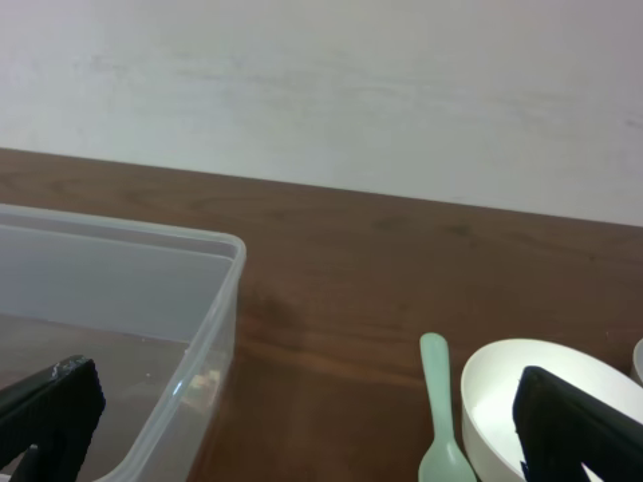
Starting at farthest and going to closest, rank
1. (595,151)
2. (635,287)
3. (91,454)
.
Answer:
(595,151), (635,287), (91,454)

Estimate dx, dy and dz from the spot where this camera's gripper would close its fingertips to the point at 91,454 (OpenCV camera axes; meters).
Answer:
(-0.134, 0.094, 0.159)

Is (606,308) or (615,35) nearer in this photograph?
(606,308)

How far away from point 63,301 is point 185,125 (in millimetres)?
339

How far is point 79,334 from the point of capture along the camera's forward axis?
335 mm

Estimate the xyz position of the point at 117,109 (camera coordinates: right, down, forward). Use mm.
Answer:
(-290, -187, 599)

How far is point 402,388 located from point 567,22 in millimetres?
433

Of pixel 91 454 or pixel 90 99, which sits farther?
pixel 90 99

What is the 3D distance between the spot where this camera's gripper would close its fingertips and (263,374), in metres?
0.238

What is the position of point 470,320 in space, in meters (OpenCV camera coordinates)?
(0.133, 0.071, 0.394)

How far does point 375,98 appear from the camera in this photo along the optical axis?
54.2 centimetres

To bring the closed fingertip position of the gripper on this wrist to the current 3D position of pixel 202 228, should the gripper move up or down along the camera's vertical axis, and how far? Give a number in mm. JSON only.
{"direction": "up", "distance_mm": 49}

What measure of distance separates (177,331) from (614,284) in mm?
437

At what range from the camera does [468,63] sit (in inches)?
20.09

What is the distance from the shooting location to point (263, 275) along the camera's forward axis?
0.427 m

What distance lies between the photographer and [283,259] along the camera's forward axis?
456 millimetres

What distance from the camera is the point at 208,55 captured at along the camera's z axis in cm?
54.6

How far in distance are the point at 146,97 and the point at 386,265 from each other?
40.2 centimetres

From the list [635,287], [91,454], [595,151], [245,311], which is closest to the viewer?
[91,454]

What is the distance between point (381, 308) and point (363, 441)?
13.9 cm

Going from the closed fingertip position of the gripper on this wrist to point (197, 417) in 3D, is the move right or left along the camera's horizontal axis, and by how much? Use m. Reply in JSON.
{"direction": "left", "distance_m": 0.069}

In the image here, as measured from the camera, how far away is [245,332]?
35.6cm

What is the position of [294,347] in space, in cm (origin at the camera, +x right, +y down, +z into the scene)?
(-2.2, 8.5, 34.7)

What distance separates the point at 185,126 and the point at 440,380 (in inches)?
18.51

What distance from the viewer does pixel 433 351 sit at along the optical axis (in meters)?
0.351

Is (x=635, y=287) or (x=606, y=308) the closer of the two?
(x=606, y=308)

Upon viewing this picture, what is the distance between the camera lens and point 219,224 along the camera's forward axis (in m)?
0.507
